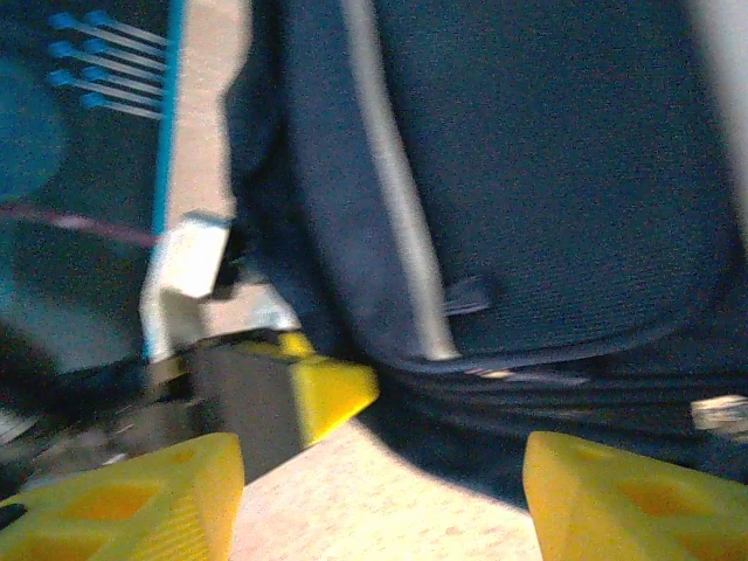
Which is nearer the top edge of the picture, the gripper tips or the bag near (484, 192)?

the bag near (484, 192)

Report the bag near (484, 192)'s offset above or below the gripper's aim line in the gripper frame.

2.9 cm up

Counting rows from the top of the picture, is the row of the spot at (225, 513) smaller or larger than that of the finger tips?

larger

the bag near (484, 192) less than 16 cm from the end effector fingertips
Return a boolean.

true

